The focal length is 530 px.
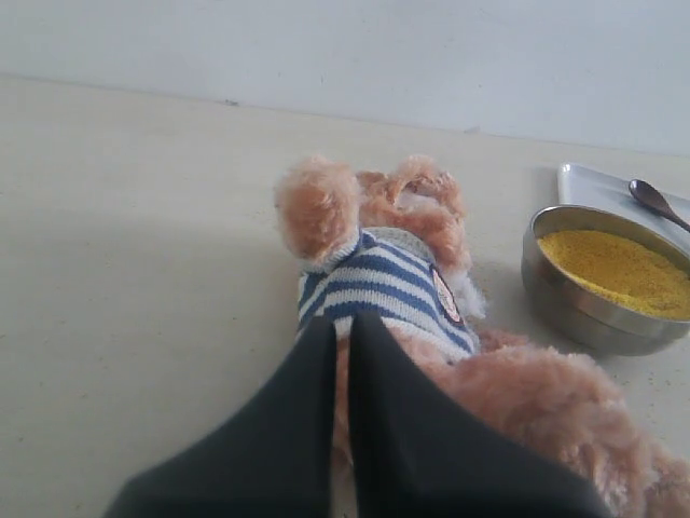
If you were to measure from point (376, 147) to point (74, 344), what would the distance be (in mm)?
423

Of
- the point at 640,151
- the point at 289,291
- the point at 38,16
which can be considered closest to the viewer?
the point at 289,291

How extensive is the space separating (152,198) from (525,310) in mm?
334

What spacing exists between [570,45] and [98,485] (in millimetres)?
693

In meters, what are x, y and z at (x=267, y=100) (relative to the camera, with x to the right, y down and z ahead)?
(-0.095, -0.170, 0.675)

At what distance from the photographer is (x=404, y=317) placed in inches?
10.19

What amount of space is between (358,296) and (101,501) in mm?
155

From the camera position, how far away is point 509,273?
0.48m

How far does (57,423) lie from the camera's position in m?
0.28

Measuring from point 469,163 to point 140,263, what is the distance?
428mm

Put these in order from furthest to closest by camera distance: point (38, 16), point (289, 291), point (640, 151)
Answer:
point (640, 151)
point (38, 16)
point (289, 291)

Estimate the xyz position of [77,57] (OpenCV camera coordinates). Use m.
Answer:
(-0.303, -0.202, 0.610)

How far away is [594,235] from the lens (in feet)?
1.54

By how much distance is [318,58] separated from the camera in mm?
649

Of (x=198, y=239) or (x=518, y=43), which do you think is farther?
(x=518, y=43)

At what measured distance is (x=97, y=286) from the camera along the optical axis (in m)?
0.37

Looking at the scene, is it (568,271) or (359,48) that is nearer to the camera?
(568,271)

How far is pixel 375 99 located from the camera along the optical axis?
695 millimetres

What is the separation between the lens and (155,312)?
0.36 m

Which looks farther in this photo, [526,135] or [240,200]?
[526,135]

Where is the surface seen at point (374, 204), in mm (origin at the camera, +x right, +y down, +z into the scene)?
(21, -20, 351)

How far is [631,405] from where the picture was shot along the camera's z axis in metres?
0.38

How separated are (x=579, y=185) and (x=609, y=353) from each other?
334 millimetres
